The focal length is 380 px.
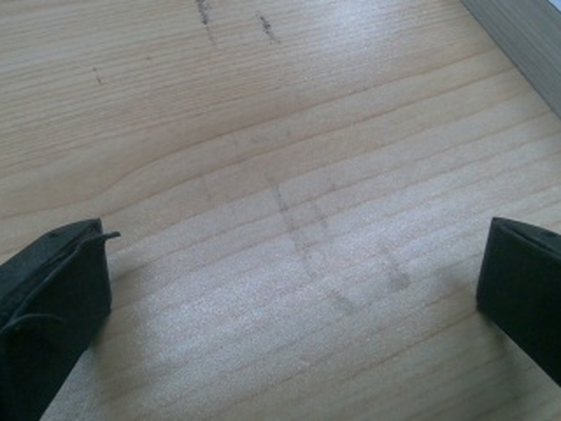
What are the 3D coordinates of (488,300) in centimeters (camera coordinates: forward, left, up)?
(9.6, -5.0, -2.2)

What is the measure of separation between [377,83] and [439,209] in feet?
0.16

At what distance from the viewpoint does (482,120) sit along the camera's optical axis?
0.13 meters

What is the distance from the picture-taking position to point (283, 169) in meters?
0.11

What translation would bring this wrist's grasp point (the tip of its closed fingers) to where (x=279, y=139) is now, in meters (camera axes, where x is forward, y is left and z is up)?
(0.005, 0.002, 0.028)

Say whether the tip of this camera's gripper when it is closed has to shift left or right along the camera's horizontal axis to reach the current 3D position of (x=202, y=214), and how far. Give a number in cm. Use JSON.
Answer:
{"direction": "left", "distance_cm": 2.4}

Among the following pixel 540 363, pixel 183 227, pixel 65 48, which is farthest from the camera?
pixel 65 48

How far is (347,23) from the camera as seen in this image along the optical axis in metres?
0.14

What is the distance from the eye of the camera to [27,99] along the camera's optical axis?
0.393ft

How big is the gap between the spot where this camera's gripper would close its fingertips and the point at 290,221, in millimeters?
7

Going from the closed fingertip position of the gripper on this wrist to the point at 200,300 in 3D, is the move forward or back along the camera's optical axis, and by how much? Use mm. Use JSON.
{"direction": "back", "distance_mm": 18}

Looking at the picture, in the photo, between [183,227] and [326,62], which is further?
[326,62]

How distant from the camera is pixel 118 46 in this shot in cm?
13.2

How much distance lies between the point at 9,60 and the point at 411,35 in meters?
0.14

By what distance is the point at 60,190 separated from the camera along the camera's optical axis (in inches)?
4.18

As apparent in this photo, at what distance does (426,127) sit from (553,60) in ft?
0.14

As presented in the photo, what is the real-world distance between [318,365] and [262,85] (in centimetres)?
8.9

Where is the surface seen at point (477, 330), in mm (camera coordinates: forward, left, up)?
(97, -48, -30)

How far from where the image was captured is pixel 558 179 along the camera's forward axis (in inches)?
4.64

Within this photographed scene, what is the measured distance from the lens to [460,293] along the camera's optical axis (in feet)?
0.33

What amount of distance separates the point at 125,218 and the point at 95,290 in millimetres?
31

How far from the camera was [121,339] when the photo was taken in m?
0.09

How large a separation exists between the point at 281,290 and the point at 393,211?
3.9cm

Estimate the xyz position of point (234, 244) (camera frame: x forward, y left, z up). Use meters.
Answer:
(0.102, 0.013, -0.009)

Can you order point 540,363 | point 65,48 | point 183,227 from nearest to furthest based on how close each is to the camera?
1. point 540,363
2. point 183,227
3. point 65,48

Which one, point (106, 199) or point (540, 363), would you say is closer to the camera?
point (540, 363)
